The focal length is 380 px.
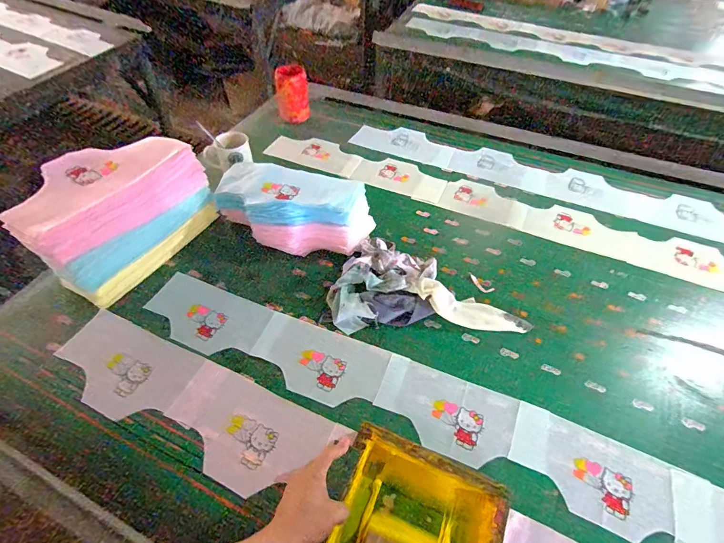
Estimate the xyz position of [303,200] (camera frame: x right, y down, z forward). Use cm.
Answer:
(-12.6, -15.3, 81.6)

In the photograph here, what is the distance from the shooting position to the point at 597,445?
60.6cm

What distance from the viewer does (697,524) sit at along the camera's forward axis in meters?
0.537

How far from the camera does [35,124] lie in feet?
4.724

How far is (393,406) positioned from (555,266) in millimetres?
477

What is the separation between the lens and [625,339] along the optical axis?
0.726m

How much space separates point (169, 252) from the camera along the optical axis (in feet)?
2.777

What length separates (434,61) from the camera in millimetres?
1562

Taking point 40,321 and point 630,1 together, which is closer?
point 40,321

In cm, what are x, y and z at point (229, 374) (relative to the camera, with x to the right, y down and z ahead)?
(-23.0, 17.9, 66.0)

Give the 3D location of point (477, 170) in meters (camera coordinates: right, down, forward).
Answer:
(0.323, -0.282, 1.057)

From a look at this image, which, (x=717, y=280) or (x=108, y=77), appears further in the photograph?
(x=108, y=77)

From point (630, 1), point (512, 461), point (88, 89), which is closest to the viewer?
point (512, 461)

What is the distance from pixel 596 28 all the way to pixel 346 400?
6.813 ft

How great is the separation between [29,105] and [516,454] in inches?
72.51

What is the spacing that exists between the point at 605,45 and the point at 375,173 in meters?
1.209

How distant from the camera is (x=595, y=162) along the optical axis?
4.943 feet

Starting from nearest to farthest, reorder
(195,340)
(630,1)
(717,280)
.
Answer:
(195,340) < (717,280) < (630,1)

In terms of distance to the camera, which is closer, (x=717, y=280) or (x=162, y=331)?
(x=162, y=331)

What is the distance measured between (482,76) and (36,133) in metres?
1.790

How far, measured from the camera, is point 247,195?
822 mm

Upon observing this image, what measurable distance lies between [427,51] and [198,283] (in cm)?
134.2

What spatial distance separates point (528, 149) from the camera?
5.057 ft
